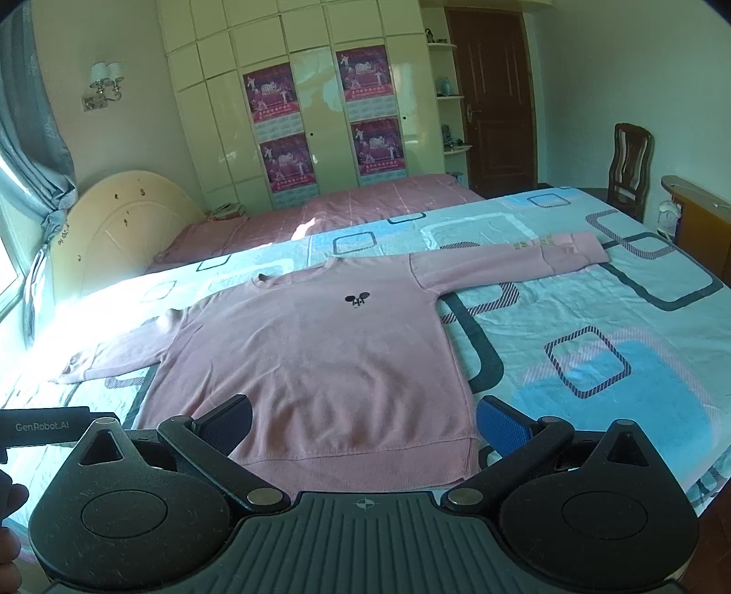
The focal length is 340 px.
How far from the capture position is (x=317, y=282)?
0.716 m

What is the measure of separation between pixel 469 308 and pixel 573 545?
539 mm

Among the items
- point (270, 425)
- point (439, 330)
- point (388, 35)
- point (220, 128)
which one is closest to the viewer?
point (270, 425)

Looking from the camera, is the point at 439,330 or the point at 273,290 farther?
the point at 273,290

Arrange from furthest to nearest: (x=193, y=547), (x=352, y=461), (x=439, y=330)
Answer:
1. (x=439, y=330)
2. (x=352, y=461)
3. (x=193, y=547)

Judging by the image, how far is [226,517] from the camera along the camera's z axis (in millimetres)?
49

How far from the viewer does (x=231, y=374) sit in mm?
519

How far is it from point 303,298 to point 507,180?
134.12 inches

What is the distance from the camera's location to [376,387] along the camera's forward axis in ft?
1.457

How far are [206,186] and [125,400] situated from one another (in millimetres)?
2703

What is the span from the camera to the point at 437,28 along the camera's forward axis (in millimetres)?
2287

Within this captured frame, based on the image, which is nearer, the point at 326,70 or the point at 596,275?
the point at 596,275

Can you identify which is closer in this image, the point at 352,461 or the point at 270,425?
the point at 352,461

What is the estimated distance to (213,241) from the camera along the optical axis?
2010 mm

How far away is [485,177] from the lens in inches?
127.52

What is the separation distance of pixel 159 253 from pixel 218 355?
68.45 inches

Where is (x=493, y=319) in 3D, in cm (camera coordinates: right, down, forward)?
(20.5, 0.5, 51.8)

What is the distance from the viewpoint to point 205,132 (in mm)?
2376

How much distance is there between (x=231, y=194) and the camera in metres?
2.731

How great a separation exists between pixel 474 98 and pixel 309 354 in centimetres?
337.4

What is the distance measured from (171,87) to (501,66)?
311.5 cm

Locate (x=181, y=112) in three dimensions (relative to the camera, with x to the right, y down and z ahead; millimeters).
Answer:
(-1563, -1740, 2221)

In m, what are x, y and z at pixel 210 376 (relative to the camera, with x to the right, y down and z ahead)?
(-0.257, 0.100, 0.524)
